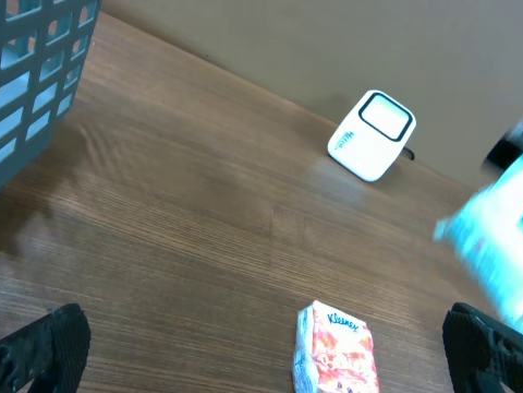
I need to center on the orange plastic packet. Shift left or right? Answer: Right, that's it.
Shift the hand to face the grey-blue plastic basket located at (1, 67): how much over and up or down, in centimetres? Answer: Move the gripper 12.3 centimetres left and 5.5 centimetres up.
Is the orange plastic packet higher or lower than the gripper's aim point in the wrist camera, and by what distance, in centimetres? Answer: Estimate: 12.9 centimetres down.
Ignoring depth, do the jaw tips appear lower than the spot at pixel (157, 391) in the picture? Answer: No.
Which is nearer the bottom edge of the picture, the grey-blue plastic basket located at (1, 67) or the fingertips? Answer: The fingertips are closer to the bottom edge than the grey-blue plastic basket located at (1, 67).
